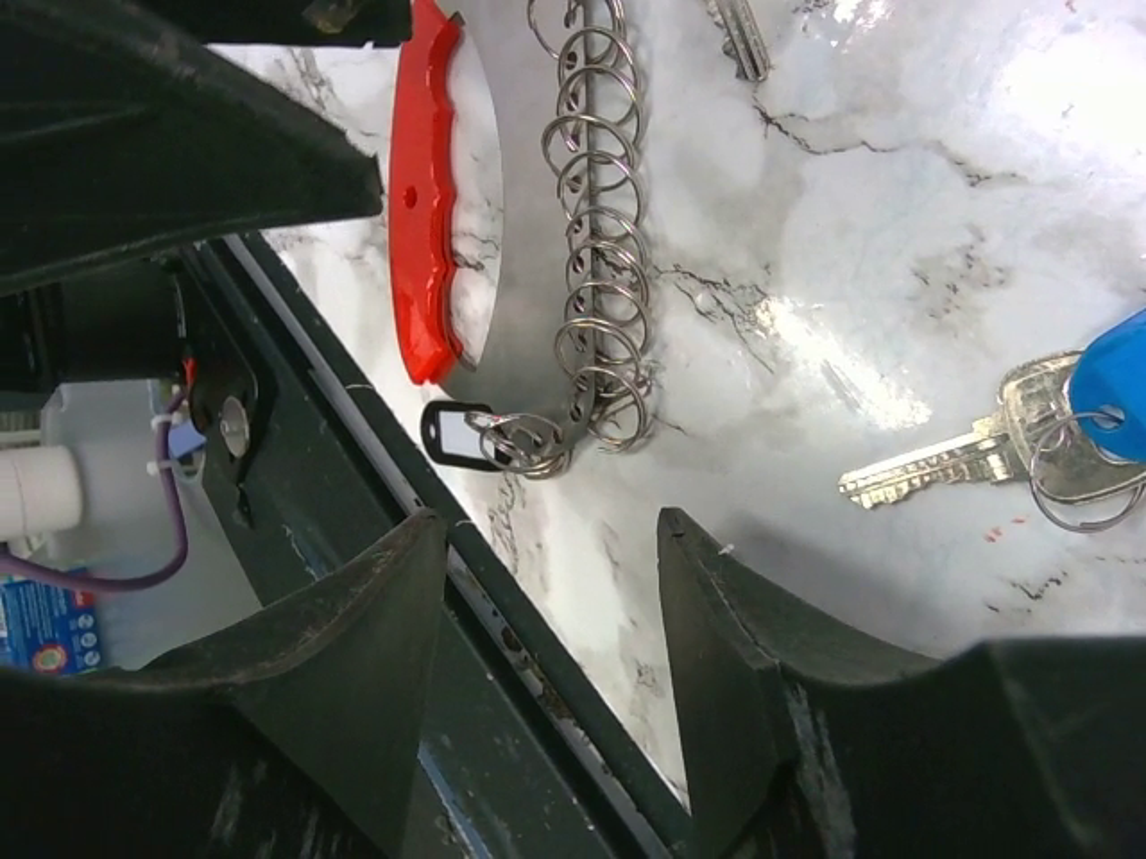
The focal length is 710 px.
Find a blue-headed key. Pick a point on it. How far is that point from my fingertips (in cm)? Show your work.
Where the fingertips would meet: at (548, 526), depth ≈ 14.9 cm
Blue-headed key: at (1120, 385), depth ≈ 10.6 cm
Forward = object depth − fingertip depth = 10.6 − 14.9 = -4.3 cm
Right of the fingertips ≈ 8.9 cm
Down from the fingertips ≈ -2.7 cm
Total distance = √(forward² + right² + down²) = √((-4.3)² + 8.9² + (-2.7)²) = 10.2 cm
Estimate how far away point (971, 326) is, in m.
0.12
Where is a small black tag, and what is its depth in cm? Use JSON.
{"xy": [457, 433], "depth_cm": 23.0}
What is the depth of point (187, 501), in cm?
42.7
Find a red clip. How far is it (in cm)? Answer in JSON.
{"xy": [427, 197], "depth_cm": 21.8}
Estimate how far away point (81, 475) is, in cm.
61.4
